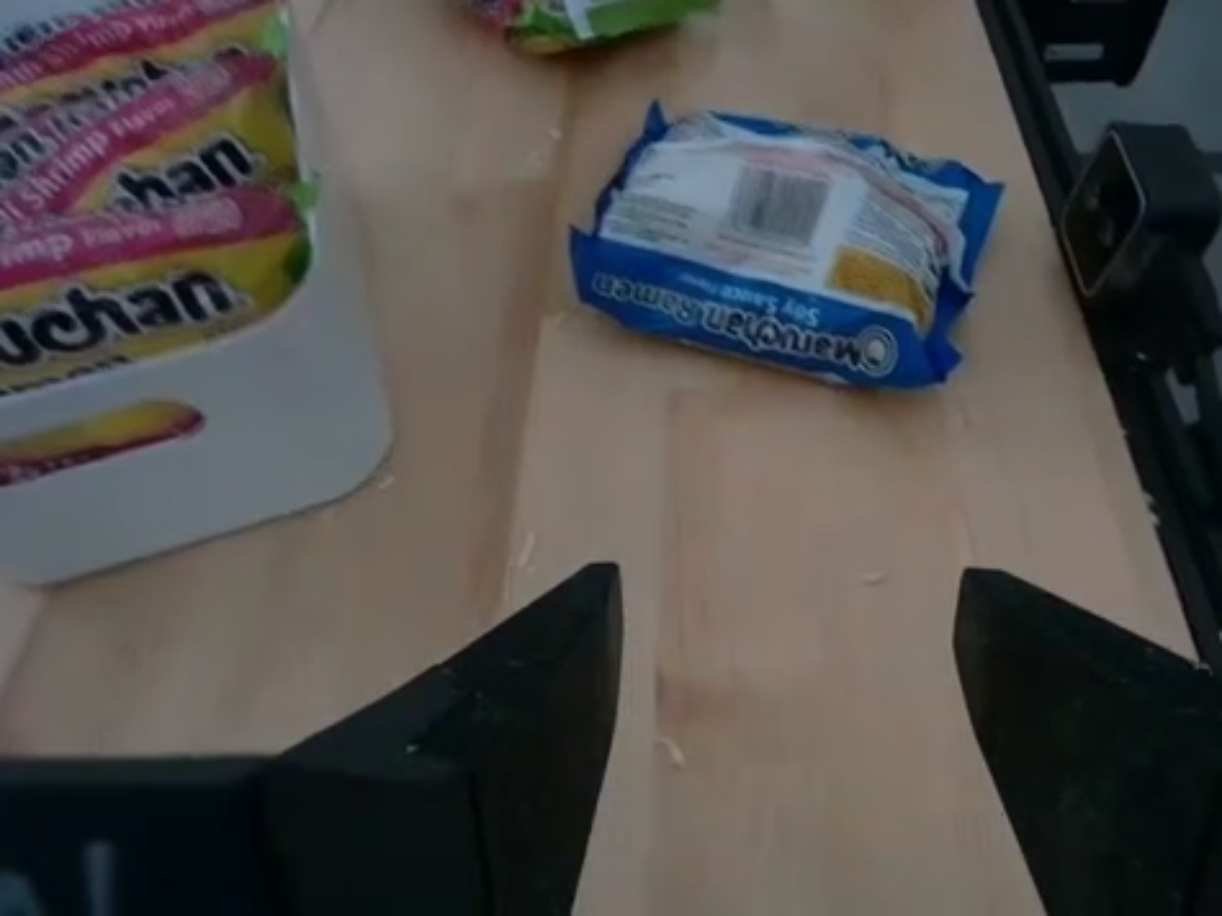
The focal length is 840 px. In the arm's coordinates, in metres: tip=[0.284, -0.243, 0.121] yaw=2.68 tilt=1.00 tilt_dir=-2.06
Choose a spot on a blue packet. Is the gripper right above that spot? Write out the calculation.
Blue packet: at (780, 248)
Spot straight below the gripper: (745, 843)
Error right in the picture ≈ 0.012 m
Error up in the picture ≈ 0.169 m
Picture right, in the arm's axes = (cos(yaw), sin(yaw)) = (cos(2.68), sin(2.68)) = (-0.895, 0.445)
Picture up, in the arm's axes = (-sin(yaw), cos(yaw)) = (-0.445, -0.895)
Move = error right × picture right + error up × picture up = 0.012 × (-0.895, 0.445) + 0.169 × (-0.445, -0.895) = (-0.086, -0.146) m
Target = tip + move = (0.284, -0.243) + (-0.086, -0.146) = (0.198, -0.389) m
Distance to move = √((-0.086)² + (-0.146)²) = 0.169 m
Lined up (within 0.02 m)? 0.169 ≥ 0.02, so no
